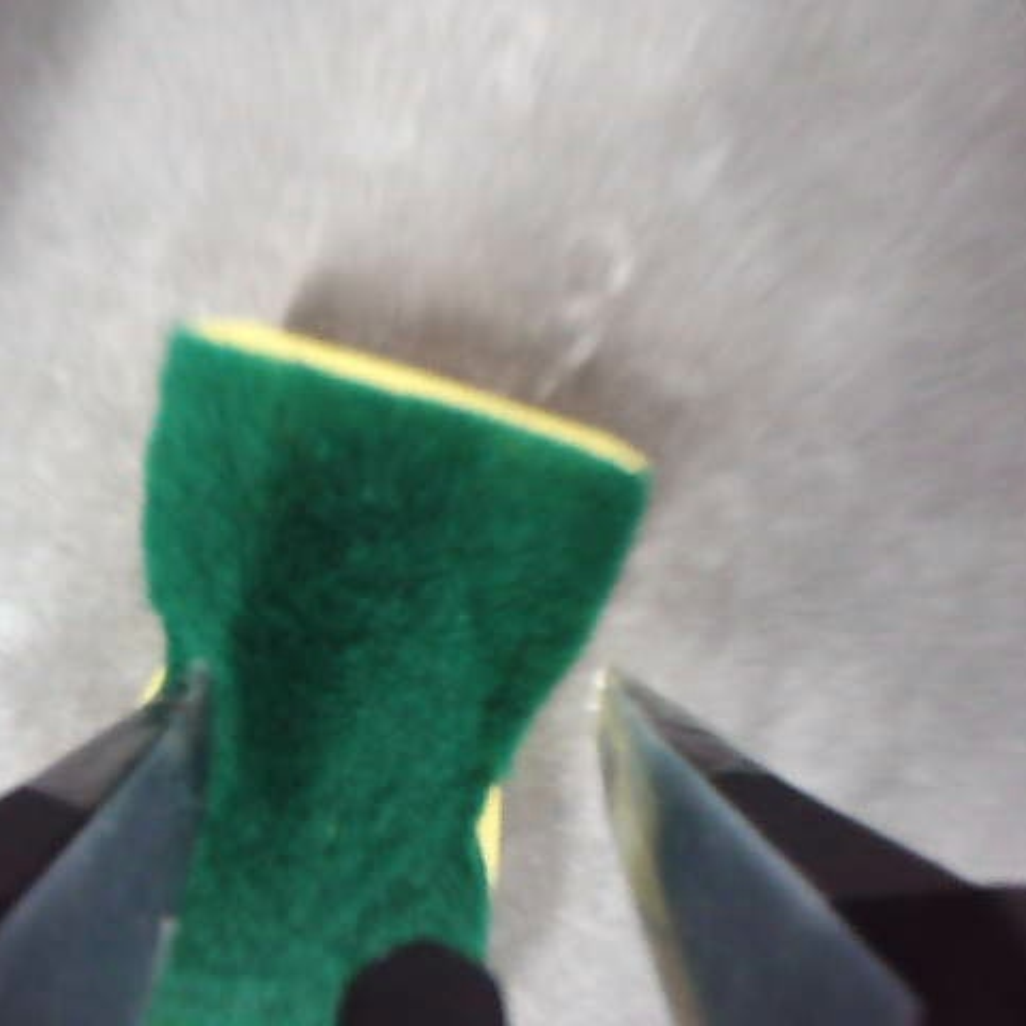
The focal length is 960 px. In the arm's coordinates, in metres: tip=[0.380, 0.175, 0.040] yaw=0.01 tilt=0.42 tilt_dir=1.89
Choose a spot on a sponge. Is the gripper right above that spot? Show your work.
Sponge: pixel (383, 543)
Spot straight below the gripper: (407, 696)
Error right in the picture: about -0.003 m
Error up in the picture: about 0.022 m
Picture right, in the arm's axes = (cos(yaw), sin(yaw)) = (cos(0.01), sin(0.01)) = (1.000, 0.010)
Picture up, in the arm's axes = (-sin(yaw), cos(yaw)) = (-0.010, 1.000)
Move = error right * picture right + error up * picture up = -0.003 * (1.000, 0.010) + 0.022 * (-0.010, 1.000) = (-0.003, 0.022) m
New position = tip + move = (0.380, 0.175) + (-0.003, 0.022) = (0.377, 0.197) m
Length of the move = sqrt((-0.003)^2 + 0.022^2) = 0.022 m
Lined up (within 0.02 m)? 0.022 >= 0.02, so no
